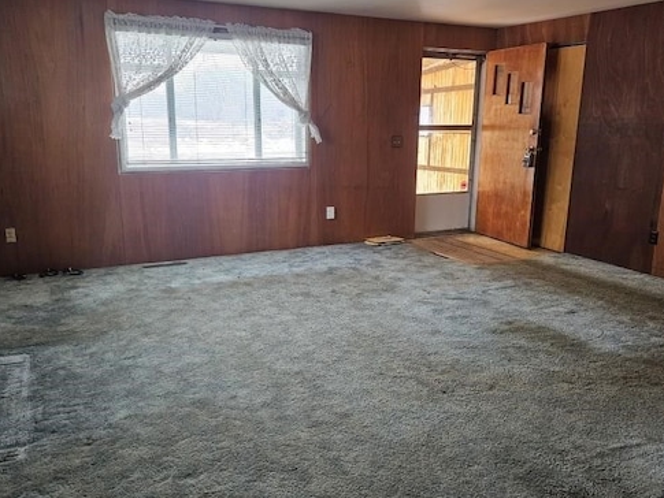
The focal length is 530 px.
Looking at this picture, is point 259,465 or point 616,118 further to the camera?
point 616,118

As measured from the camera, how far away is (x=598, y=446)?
2.10 meters

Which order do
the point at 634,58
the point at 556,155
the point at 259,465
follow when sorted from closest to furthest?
the point at 259,465 → the point at 634,58 → the point at 556,155

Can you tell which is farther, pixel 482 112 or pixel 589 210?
pixel 482 112

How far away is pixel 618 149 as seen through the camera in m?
4.65

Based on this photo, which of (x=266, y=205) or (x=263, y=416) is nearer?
(x=263, y=416)

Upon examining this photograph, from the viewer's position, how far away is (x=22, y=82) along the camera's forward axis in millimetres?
4065

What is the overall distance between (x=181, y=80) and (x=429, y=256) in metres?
2.73

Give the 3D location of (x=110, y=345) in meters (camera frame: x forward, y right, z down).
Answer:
(3.00, -1.25, 0.54)

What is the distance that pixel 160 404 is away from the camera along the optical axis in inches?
94.1

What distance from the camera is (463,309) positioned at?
362 centimetres

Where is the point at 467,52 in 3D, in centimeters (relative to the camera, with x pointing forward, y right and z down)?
(582, 148, -215)

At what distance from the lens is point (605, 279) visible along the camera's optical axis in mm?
4345

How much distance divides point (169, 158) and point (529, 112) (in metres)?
3.45

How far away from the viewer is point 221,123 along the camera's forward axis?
482 centimetres

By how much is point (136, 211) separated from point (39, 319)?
1450mm

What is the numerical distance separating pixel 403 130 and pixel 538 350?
10.6 ft

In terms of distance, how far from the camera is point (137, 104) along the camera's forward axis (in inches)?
176

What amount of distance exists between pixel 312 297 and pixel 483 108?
3.31m

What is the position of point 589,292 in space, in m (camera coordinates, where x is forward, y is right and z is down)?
(4.01, 1.94, 0.32)

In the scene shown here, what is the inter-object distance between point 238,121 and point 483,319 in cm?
285

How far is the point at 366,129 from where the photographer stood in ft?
17.8

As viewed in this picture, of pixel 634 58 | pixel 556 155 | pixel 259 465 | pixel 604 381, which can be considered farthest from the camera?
pixel 556 155
